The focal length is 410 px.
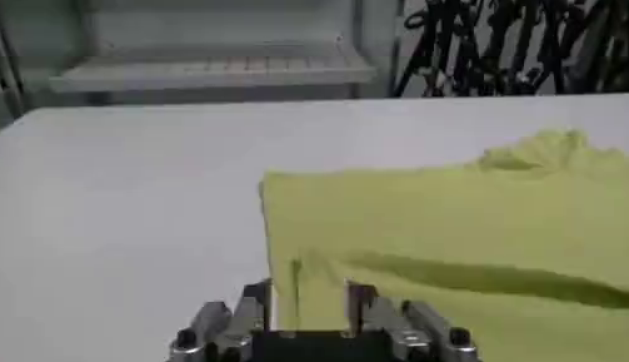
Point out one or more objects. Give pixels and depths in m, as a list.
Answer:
- shirt (472, 269): 0.333 m

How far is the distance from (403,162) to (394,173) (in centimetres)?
3.7

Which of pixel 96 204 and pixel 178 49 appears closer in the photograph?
pixel 96 204

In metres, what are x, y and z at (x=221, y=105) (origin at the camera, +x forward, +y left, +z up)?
(0.696, 0.158, 0.127)

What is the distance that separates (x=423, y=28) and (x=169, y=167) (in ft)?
3.740

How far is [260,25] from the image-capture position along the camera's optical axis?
1414mm

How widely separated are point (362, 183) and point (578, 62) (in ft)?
4.794

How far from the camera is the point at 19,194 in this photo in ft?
1.421

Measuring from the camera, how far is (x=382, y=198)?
17.37 inches

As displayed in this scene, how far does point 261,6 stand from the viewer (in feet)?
4.554

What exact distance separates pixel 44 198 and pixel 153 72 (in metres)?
0.790

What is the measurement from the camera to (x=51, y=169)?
486mm

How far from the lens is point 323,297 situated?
0.310 meters

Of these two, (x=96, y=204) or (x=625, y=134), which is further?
(x=625, y=134)

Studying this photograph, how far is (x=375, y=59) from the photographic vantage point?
1163 millimetres

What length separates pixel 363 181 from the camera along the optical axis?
0.474 m

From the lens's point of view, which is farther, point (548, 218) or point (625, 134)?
point (625, 134)

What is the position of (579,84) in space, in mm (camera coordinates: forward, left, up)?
(1490, -910, 331)
